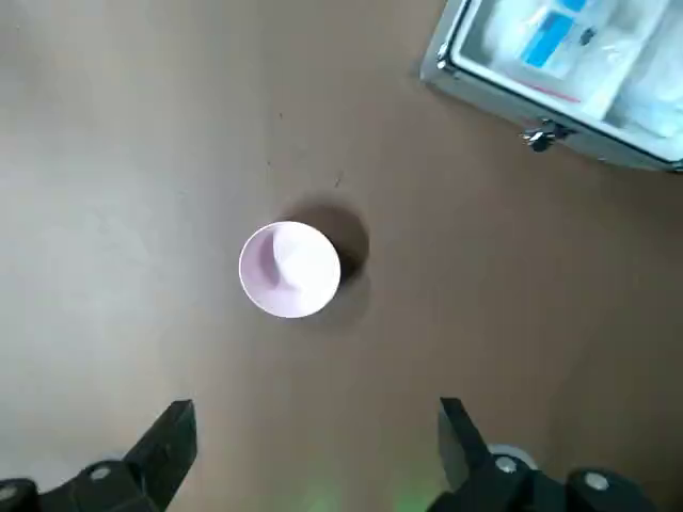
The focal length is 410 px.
<question>In a straight line, how far is the pink bowl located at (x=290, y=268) from the fingertips? No need to be exact.</question>
<answer>approx. 38 cm</answer>
